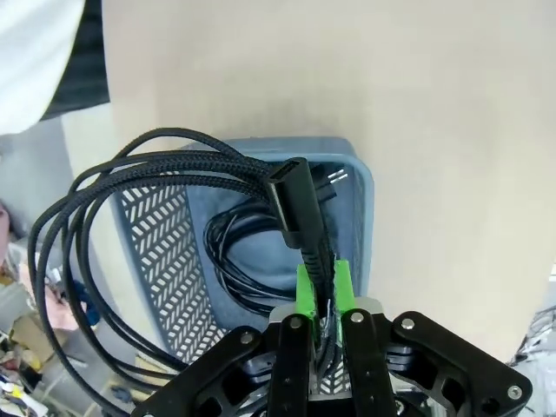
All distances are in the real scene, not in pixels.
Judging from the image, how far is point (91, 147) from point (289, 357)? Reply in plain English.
166.1 cm

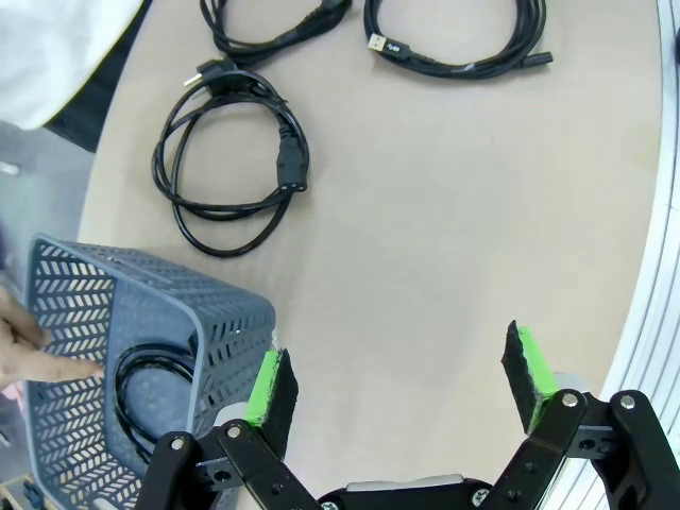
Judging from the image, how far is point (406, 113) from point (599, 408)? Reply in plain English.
27.8 cm

